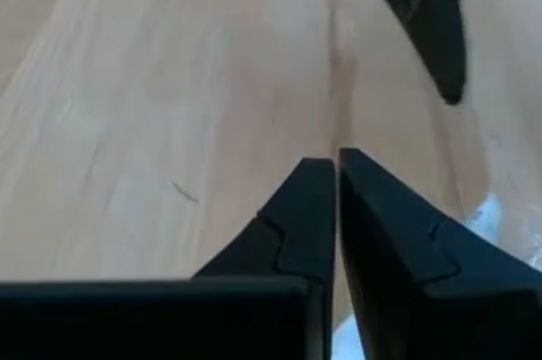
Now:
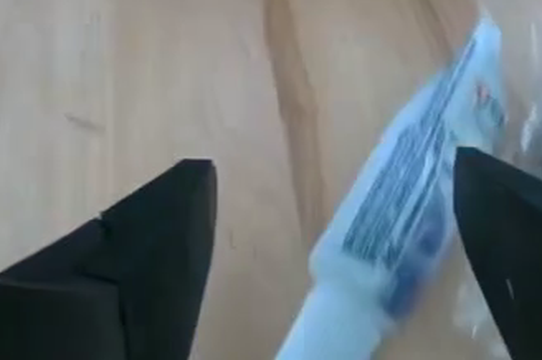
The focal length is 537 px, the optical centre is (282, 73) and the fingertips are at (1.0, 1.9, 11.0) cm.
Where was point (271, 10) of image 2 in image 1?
[336, 146]
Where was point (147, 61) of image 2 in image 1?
[239, 158]
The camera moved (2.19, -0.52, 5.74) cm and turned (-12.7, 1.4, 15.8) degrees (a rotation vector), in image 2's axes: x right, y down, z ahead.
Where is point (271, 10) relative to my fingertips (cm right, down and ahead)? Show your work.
Same point in image 1: (336, 146)
Lens distortion: small
Corrected for the turn = (336, 146) rotated by (12.7, -1.4, -15.8) degrees = (324, 12)
Disparity in x = 324 - 271 = 53 px
Pixels from centre = 324 - 282 = 42 px
Depth = (focal length * move right - pixels from centre * move ahead) / disparity = (537 * 2.19 - 42 * 5.74) / 53 = (1176.03 - 241.08) / 53 = 934.95 / 53 = 17.6 cm
Right of the camera = (x - centre x) * depth / focal length = (271 - 282) * 17.6 / 537 = -0.4 cm
Down from the camera = (y - centre y) * depth / focal length = (10 - 73) * 17.6 / 537 = -2.1 cm
From the fingertips = (right, down, depth) - fingertips = (-0.4, -2.1, 17.6) - (1.0, 1.9, 11.0) = (-1.4, -4.0, 6.6) cm
Would the fingertips close on that exact spot? no
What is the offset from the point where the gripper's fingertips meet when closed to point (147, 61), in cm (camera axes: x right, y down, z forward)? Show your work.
Same point in image 1: (239, 158)
Lens distortion: small
Corrected for the turn = (239, 158) rotated by (12.7, -1.4, -15.8) degrees = (235, 50)
Disparity in x = 235 - 147 = 88 px
Pixels from centre = 235 - 282 = -47 px
Depth = (focal length * move right - pixels from centre * move ahead) / disparity = (537 * 2.19 - (-47) * 5.74) / 88 = (1176.03 - (-269.78)) / 88 = 1445.81 / 88 = 16.4 cm
Right of the camera = (x - centre x) * depth / focal length = (147 - 282) * 16.4 / 537 = -4.1 cm
Down from the camera = (y - centre y) * depth / focal length = (61 - 73) * 16.4 / 537 = -0.4 cm
From the fingertips = (right, down, depth) - fingertips = (-4.1, -0.4, 16.4) - (1.0, 1.9, 11.0) = (-5.1, -2.3, 5.4) cm
Would the fingertips close on that exact spot? no
